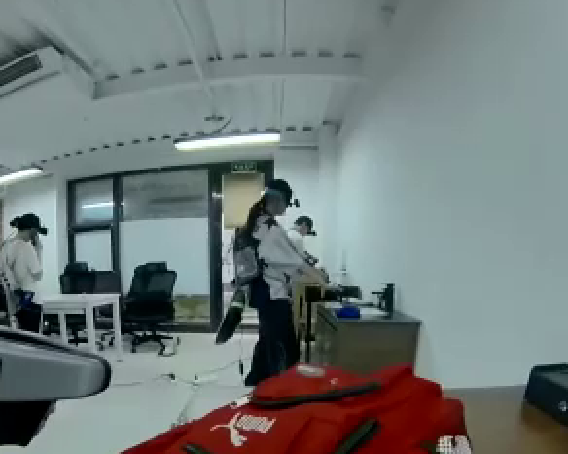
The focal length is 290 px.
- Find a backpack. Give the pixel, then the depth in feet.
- column 335, row 416, 0.9 ft
